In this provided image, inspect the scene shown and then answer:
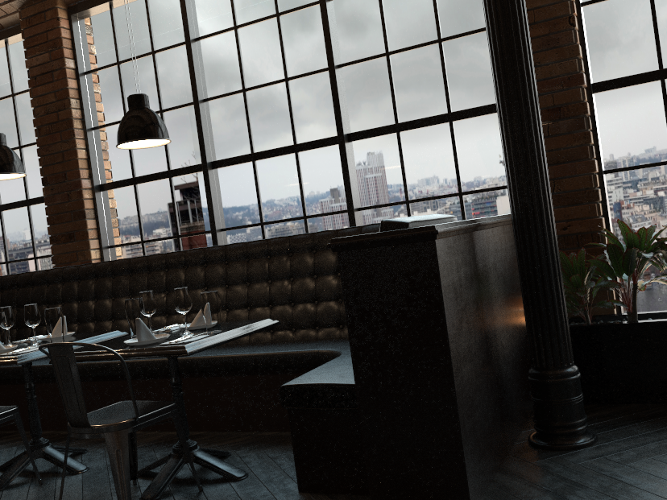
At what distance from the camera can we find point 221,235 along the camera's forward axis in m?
5.83

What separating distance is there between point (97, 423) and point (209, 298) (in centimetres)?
80

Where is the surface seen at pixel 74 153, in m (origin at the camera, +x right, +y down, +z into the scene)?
(-2.27, -0.85, 6.18)

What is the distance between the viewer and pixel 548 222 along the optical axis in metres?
3.52

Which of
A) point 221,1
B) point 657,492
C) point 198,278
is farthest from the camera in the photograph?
point 221,1

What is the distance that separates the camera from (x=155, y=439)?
15.3 feet

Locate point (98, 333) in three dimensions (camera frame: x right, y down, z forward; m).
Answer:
(-1.46, 0.52, 4.39)

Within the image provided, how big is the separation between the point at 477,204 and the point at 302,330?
1.48 meters

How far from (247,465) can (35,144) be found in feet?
13.9

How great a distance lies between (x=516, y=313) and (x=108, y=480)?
2447 mm

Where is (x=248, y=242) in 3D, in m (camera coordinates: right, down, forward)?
(-0.61, -0.05, 5.12)

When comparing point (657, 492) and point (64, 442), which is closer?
point (657, 492)

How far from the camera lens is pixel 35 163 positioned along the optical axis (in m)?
6.66

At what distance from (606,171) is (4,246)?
550 cm

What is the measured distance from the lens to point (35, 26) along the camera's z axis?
6.27 metres

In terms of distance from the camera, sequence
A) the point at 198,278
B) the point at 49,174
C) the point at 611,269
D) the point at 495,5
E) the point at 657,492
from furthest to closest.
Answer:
1. the point at 49,174
2. the point at 198,278
3. the point at 611,269
4. the point at 495,5
5. the point at 657,492

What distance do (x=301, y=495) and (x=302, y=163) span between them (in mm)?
2839

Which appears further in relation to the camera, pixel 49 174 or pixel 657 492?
pixel 49 174

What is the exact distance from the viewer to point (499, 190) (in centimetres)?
488

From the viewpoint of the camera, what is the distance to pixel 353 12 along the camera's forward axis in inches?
206

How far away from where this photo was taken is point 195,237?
235 inches

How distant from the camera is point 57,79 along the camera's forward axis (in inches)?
245

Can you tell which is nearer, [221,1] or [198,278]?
[198,278]
